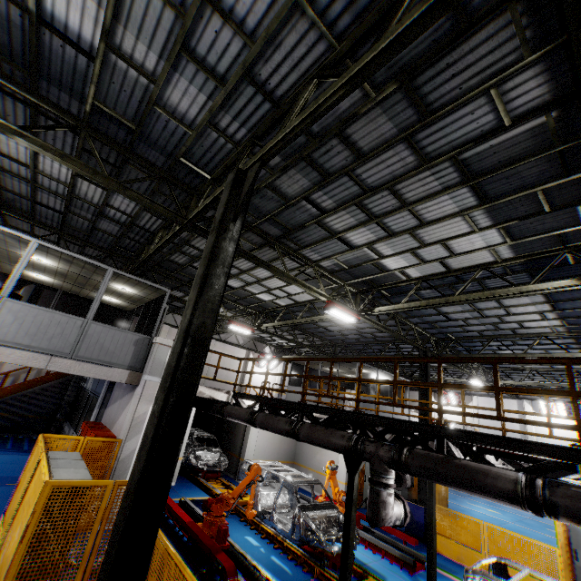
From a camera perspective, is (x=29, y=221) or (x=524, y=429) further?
(x=524, y=429)

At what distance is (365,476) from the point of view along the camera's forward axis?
15.2m

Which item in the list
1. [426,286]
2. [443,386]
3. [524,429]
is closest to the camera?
[443,386]

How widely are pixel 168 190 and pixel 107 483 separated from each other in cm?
717

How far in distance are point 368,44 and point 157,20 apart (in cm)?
329

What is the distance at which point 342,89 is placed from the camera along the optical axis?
3.87 metres

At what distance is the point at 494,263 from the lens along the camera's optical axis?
8859 millimetres

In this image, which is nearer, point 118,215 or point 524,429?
point 118,215

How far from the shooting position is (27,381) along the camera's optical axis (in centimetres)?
1608

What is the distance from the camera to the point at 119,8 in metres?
4.48

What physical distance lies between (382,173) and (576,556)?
13.5 m

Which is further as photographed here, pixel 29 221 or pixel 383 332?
pixel 383 332

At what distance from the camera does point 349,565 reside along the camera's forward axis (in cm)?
606

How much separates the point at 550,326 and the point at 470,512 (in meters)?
13.3

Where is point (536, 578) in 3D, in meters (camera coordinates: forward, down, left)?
(8.93, 8.86, -7.58)

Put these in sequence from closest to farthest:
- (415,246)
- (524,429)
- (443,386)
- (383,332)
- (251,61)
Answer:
(251,61) → (443,386) → (415,246) → (383,332) → (524,429)

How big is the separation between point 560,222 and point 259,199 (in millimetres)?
7511

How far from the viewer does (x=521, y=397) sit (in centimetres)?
2497

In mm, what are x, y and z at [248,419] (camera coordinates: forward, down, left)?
(9336, 4157, 1357)

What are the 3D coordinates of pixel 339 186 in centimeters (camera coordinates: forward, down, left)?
(715, -256, -120)

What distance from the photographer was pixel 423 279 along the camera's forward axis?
1041 cm

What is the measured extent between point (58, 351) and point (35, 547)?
17.1 ft

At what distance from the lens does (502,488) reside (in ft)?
14.1
